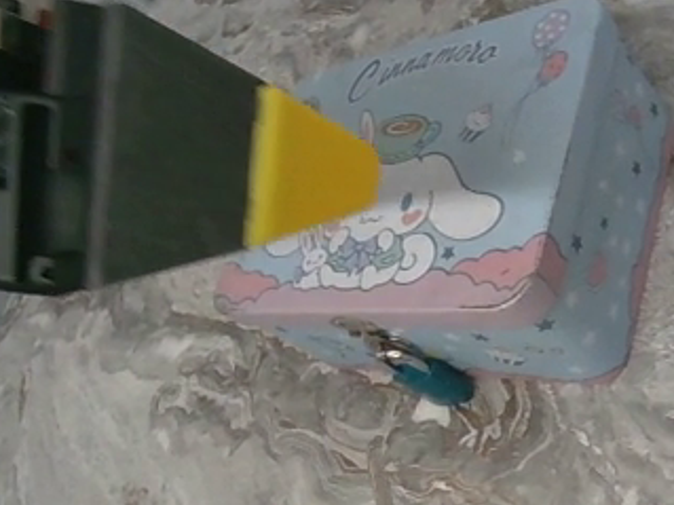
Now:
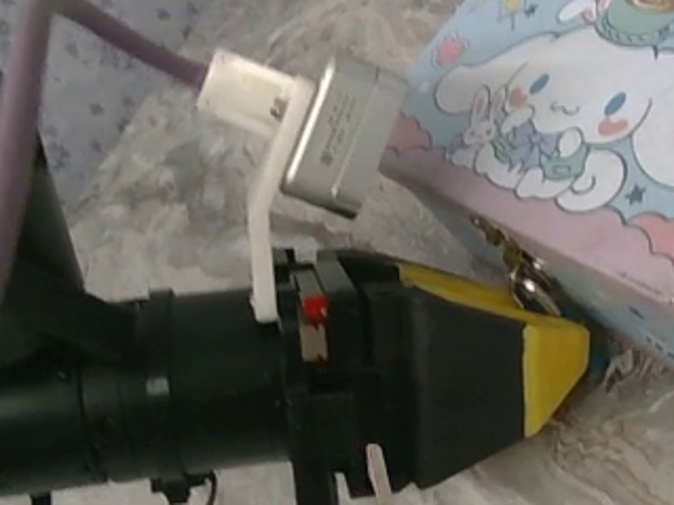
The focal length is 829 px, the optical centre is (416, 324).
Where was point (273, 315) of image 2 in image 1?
moved
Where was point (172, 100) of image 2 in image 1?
hidden
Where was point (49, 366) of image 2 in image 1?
moved
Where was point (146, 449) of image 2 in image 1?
moved
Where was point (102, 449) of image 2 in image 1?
moved
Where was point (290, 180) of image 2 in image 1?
moved
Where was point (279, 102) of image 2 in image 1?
moved
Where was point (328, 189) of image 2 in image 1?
moved
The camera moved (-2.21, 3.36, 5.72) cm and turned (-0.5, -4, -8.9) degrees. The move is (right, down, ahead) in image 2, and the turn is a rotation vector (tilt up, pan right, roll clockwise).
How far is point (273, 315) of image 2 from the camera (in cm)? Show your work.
In image 1: it moved, so can't triangulate
Depth ≈ 21.1 cm
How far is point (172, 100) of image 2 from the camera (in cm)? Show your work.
In image 1: hidden, so can't triangulate
Depth ≈ 67.6 cm
